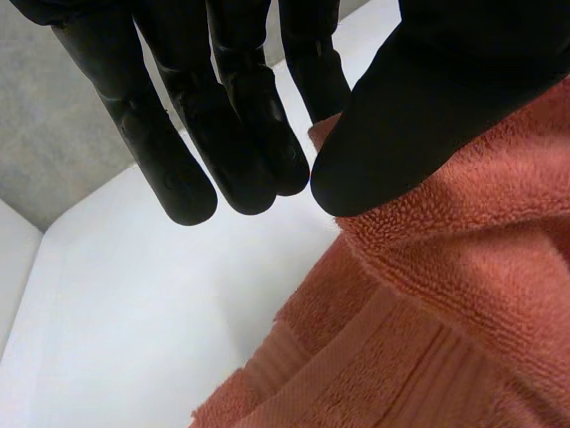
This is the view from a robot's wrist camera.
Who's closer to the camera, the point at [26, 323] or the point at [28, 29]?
point at [26, 323]
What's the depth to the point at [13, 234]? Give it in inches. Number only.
22.6
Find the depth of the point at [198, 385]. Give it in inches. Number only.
9.8
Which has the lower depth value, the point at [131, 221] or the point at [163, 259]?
point at [163, 259]
